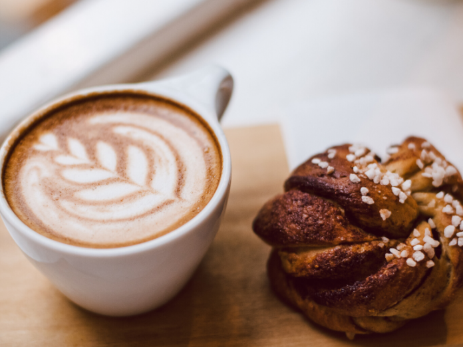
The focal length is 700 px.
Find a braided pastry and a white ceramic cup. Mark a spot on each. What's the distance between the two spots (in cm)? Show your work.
Braided pastry: at (371, 236), depth ≈ 28.6 cm
White ceramic cup: at (144, 259), depth ≈ 26.3 cm
Gap across the image ≈ 9.0 cm
Depth gap = 28.6 - 26.3 = 2.3 cm
Total distance = sqrt(gap across the image^2 + depth gap^2) = sqrt(9.0^2 + 2.3^2) = 9.3 cm
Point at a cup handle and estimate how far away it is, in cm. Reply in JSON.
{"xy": [205, 87], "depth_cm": 31.9}
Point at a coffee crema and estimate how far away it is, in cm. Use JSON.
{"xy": [112, 171], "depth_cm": 29.1}
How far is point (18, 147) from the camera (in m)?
0.30
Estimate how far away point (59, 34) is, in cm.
43.7
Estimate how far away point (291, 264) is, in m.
0.30
